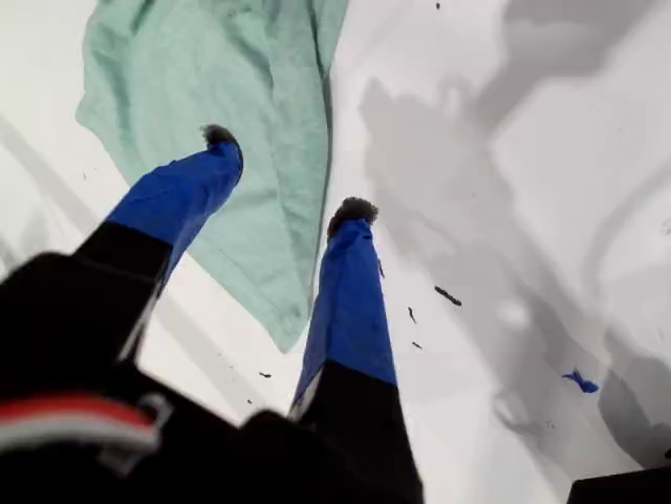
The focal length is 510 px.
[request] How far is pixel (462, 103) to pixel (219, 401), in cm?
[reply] About 28.7cm
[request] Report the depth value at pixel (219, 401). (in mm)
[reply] About 399mm
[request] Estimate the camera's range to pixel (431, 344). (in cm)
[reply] About 28.4cm
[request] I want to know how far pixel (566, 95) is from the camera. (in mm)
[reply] About 206mm
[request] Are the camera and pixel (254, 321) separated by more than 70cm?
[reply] No
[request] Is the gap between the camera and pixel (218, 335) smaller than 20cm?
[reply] No
